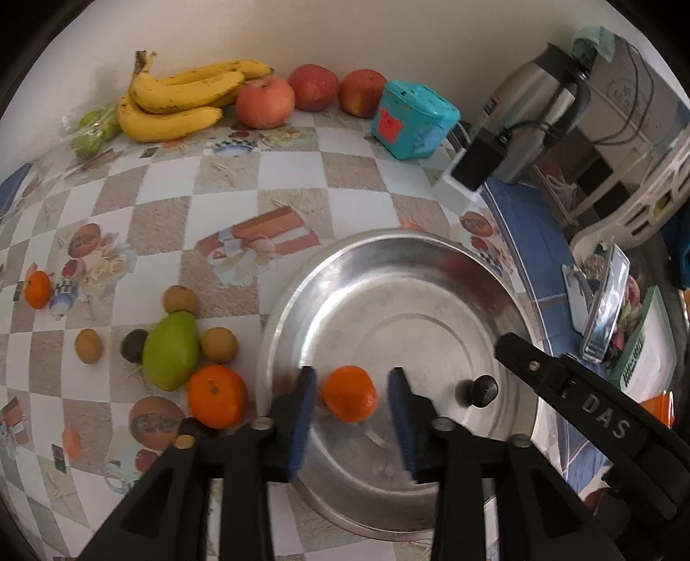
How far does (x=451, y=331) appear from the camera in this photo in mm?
221

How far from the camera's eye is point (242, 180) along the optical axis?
224mm

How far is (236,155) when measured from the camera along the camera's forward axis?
0.768 feet

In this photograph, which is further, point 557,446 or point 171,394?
point 557,446

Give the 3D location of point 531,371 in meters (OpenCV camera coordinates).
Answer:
(0.096, 0.036, 0.113)

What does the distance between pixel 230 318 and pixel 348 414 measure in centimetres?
10.7

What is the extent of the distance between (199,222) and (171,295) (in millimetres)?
81

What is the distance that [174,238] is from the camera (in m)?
0.188

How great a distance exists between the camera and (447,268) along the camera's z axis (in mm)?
223

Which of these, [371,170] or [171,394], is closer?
[171,394]

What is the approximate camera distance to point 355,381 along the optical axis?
0.502 feet

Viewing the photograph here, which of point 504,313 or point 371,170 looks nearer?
point 504,313

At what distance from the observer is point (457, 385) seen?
0.204 metres

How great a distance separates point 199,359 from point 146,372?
0.039 m

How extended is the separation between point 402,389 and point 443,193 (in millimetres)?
252

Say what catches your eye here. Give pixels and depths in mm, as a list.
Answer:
- counter (280, 181): 233 mm
- tangerine (348, 394): 149 mm
- metal bowl (431, 259): 220 mm

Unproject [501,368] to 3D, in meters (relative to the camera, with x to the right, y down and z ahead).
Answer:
(0.142, 0.060, 0.214)

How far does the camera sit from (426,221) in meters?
0.262
